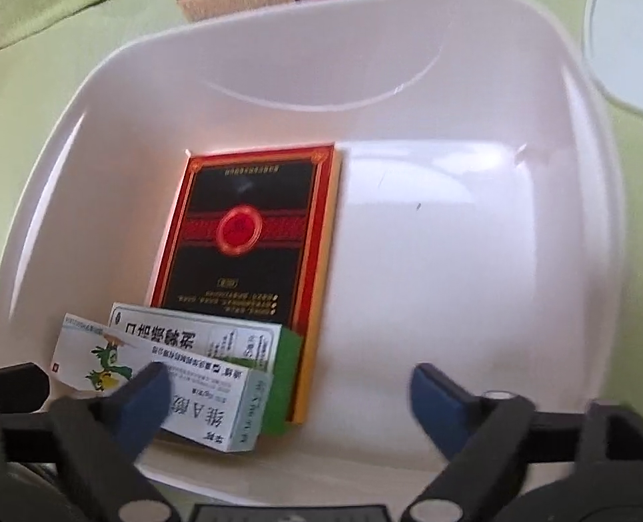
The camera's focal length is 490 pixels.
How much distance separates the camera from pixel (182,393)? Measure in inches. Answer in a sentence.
The camera is separated from pixel (182,393) by 8.5 in.
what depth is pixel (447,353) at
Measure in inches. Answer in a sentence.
The distance between the lens and pixel (447,353) is 10.1 in.
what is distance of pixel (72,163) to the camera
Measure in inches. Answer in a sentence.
Pixel (72,163) sits 10.8 in from the camera.
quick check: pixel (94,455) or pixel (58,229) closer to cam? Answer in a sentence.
Of pixel (94,455) and pixel (58,229), the lower depth value goes to pixel (94,455).
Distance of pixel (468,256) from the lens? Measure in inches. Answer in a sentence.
Pixel (468,256) lies at roughly 10.8 in from the camera.
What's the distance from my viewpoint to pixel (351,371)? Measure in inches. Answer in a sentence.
From the viewpoint of this photo, pixel (351,371) is 10.5 in away.
